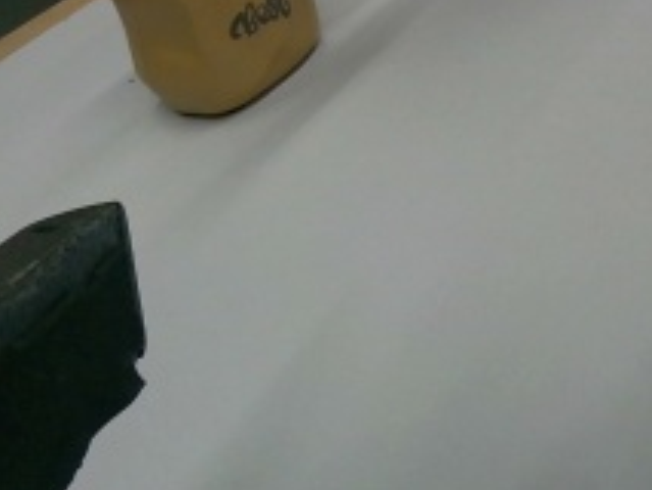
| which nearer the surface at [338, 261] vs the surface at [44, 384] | surface at [44, 384] |
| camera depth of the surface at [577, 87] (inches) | 9.2 |
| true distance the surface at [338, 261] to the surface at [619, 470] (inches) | 4.1 |
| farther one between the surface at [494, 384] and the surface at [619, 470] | surface at [494, 384] |
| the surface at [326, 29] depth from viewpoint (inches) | 12.8 |
